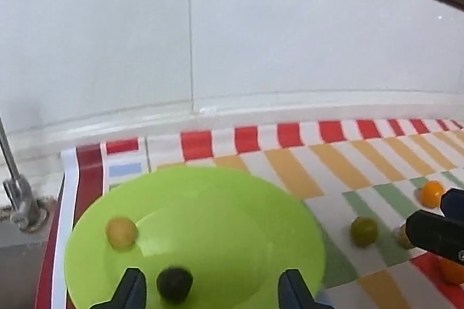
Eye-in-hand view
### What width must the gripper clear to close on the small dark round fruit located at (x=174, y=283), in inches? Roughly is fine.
Close to 1 inch.

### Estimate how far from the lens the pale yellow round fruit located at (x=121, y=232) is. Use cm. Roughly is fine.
About 27 centimetres from the camera.

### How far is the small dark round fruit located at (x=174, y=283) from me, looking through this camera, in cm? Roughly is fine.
Estimated at 23 centimetres.

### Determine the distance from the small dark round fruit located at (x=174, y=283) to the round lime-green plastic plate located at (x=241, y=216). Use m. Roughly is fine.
It's about 0.11 metres.

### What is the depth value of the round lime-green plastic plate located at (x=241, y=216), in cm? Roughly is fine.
I'd say 31 centimetres.

